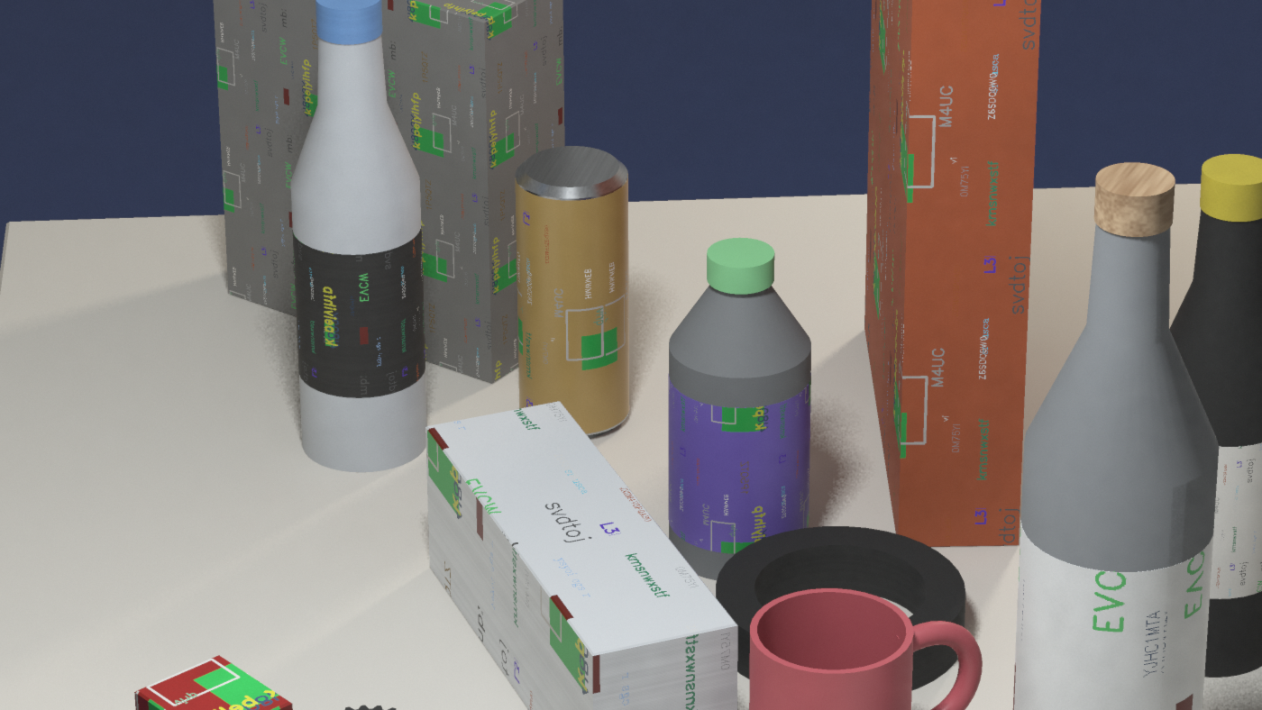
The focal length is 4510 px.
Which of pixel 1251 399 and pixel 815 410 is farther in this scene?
pixel 815 410

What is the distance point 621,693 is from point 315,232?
325 millimetres

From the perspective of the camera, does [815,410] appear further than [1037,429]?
Yes

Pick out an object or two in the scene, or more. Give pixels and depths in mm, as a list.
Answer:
- box (570, 570): 1904 mm

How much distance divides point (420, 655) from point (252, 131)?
0.362 meters

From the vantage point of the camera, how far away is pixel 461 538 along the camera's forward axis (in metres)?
1.994

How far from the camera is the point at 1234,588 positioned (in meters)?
1.945

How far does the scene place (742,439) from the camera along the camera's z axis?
78.90 inches

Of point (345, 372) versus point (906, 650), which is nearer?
point (906, 650)

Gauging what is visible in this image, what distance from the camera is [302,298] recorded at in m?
2.103

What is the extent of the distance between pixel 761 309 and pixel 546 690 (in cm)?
20.4

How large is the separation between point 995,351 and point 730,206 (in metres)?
0.386

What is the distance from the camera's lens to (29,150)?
402.6cm

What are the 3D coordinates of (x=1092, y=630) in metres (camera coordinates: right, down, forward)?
(0.181, 0.108, 1.766)

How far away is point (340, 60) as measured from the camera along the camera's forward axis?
2048 mm

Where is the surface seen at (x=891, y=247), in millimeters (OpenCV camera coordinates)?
(120, -49, 2072)

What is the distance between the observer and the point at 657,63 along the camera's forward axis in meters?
4.186

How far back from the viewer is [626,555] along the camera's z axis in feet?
6.284
